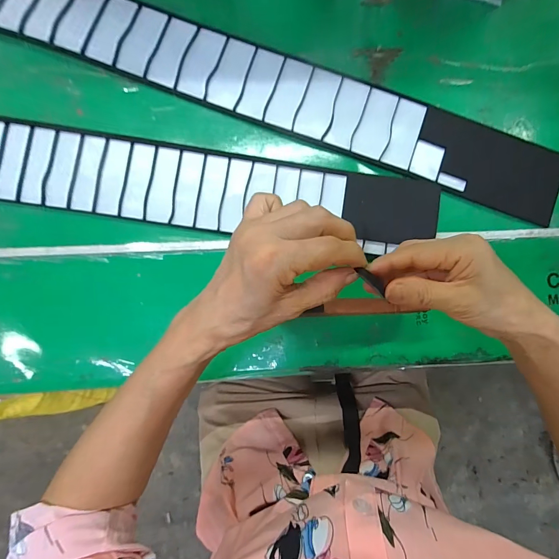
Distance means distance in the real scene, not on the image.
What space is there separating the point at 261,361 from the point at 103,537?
0.20 m

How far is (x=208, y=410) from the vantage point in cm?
48.6

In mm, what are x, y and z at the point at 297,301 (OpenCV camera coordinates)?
(13, 15, 211)

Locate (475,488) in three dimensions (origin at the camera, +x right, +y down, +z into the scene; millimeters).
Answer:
(624, 665, 930)

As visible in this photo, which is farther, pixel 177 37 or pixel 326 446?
pixel 177 37

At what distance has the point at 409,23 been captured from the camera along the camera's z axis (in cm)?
43.7

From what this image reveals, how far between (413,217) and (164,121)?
0.32 m

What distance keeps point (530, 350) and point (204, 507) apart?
414mm

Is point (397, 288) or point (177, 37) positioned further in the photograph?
point (177, 37)

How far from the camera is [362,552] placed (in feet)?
0.57

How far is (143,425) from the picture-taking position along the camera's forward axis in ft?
0.75

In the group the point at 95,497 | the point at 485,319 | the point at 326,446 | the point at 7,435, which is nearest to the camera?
the point at 485,319

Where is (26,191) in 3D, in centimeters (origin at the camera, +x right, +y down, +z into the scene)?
(-28.3, -9.5, 42.0)

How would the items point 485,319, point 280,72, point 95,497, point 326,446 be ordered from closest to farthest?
point 485,319, point 95,497, point 326,446, point 280,72

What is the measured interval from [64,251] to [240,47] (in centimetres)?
32.2

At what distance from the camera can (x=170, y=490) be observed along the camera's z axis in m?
0.99

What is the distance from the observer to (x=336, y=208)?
1.298 feet

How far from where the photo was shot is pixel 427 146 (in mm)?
404

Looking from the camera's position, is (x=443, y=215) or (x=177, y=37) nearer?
(x=443, y=215)

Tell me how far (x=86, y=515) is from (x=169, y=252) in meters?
0.26

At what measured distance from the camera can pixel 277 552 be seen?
0.18 m

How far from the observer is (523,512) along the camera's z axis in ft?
2.93

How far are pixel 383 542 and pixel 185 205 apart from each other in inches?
14.64
